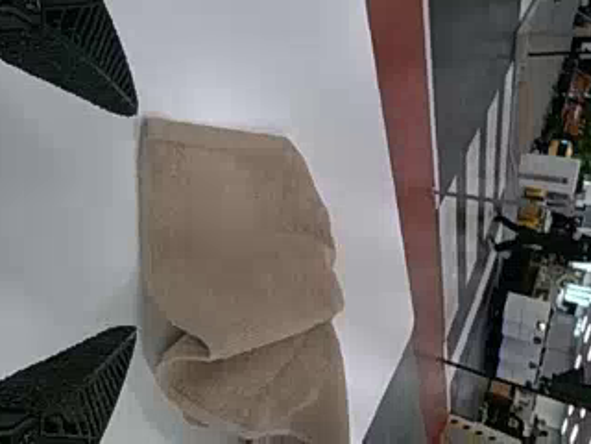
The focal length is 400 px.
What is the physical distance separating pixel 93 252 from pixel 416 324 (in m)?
3.90

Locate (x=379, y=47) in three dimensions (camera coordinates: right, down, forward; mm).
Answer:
(477, -990, 2252)

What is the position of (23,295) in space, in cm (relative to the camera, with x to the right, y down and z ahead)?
(-15.6, 4.2, 22.8)

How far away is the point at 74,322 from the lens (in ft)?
0.84

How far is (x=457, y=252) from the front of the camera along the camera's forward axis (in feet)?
15.32

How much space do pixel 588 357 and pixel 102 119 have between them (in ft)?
31.37

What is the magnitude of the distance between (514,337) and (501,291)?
865mm

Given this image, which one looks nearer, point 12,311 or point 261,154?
point 12,311

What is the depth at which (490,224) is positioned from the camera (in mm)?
6191

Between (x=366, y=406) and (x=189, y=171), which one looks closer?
(x=189, y=171)

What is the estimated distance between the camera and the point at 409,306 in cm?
82.7

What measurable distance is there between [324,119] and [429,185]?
3206mm

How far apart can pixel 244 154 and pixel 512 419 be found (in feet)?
28.69

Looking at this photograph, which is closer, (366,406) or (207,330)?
(207,330)

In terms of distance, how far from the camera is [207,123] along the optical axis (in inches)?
12.41

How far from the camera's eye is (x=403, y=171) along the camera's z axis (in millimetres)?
2891

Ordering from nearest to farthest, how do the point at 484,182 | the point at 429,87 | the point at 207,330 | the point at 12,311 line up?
the point at 12,311 < the point at 207,330 < the point at 429,87 < the point at 484,182

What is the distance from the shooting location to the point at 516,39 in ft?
18.46

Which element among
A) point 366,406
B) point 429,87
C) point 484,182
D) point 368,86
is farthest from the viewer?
point 484,182

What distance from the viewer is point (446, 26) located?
3.13 m

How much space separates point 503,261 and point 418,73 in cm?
632.3

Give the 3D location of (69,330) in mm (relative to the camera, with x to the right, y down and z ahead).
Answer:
(-143, 69, 253)

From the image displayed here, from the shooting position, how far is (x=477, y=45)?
13.042ft
